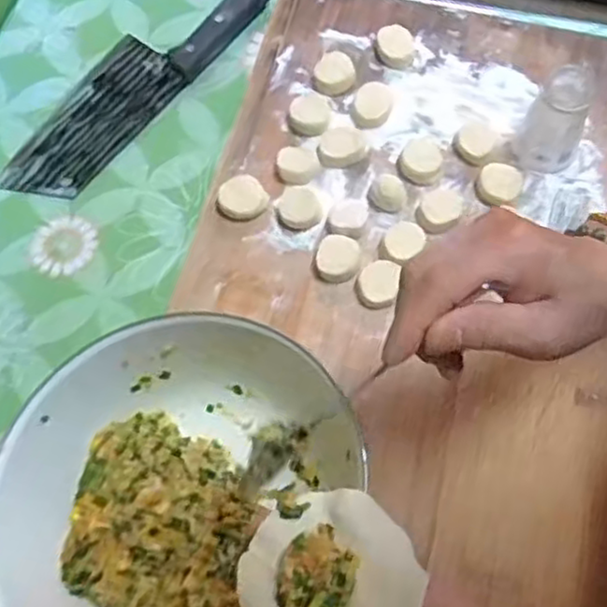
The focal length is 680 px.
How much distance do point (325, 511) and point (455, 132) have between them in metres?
0.324

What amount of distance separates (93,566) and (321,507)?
14.9 cm

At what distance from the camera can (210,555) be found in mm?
428

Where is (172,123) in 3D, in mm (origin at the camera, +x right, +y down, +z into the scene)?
(-108, -154, 599)

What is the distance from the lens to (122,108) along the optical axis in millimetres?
606

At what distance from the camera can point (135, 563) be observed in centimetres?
42.5

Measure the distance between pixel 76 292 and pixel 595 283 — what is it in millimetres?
402

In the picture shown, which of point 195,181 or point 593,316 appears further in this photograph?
point 195,181

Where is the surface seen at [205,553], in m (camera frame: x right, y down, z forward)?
(-0.054, 0.144, 0.429)

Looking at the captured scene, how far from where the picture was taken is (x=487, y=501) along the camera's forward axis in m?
0.458

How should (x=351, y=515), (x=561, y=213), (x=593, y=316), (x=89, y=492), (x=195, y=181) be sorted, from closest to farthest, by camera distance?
(x=593, y=316)
(x=351, y=515)
(x=89, y=492)
(x=561, y=213)
(x=195, y=181)

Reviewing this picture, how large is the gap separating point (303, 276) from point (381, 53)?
0.209 meters

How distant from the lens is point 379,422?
473 millimetres

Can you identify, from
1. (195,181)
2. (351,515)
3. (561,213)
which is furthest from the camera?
(195,181)

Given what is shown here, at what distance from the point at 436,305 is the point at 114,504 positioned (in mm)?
253

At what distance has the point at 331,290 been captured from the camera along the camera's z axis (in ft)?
1.702

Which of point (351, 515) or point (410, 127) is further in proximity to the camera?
point (410, 127)

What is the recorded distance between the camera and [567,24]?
0.583m

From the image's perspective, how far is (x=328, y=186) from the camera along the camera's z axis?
0.547 meters

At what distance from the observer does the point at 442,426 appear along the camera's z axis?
472mm

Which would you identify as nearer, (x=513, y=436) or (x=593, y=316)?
(x=593, y=316)

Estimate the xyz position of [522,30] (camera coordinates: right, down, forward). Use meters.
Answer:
(0.196, -0.245, 0.573)

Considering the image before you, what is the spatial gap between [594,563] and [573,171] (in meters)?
0.292
